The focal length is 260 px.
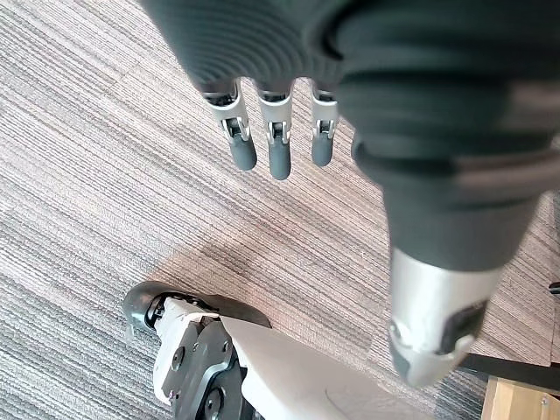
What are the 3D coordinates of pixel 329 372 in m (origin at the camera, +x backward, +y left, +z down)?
(-0.106, -0.017, 0.062)

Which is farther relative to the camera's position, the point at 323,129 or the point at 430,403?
the point at 430,403

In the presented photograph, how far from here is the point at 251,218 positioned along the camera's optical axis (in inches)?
16.26

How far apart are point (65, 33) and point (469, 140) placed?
0.578 m

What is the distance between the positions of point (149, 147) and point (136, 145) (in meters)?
0.017

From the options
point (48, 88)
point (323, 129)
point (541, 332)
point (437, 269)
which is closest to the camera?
point (437, 269)

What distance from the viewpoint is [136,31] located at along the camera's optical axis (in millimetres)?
429

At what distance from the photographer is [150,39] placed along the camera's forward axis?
43.2cm

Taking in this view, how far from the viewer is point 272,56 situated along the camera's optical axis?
0.065 meters

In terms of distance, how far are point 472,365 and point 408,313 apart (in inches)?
16.04

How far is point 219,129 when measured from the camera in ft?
1.409

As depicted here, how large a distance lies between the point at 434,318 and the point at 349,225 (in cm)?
40.0

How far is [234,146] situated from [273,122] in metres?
0.029

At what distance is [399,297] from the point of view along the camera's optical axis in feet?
0.230

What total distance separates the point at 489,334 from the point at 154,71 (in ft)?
2.426

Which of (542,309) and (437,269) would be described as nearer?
(437,269)

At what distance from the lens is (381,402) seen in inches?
3.55

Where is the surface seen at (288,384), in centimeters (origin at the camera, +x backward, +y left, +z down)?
(-9.2, 0.0, 5.8)

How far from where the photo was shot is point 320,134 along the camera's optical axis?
160mm

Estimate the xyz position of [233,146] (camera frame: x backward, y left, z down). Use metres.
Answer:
(-0.158, 0.032, -0.043)

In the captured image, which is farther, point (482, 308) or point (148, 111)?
point (148, 111)

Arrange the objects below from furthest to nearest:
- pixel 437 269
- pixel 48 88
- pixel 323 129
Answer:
pixel 48 88, pixel 323 129, pixel 437 269

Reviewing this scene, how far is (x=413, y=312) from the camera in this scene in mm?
68
